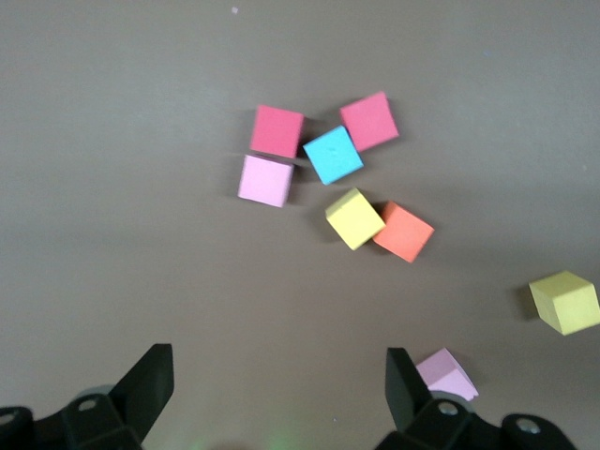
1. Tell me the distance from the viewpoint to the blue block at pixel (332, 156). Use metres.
Its depth is about 0.488 m.
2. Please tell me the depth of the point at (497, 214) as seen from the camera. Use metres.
It's roughly 0.558 m from the lens.
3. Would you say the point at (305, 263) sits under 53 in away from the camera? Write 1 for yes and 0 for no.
1
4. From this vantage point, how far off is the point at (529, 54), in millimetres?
It's 504 mm away.
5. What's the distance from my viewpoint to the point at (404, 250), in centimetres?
Somewhere near 51.8 cm.
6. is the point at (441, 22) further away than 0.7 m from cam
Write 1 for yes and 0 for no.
0
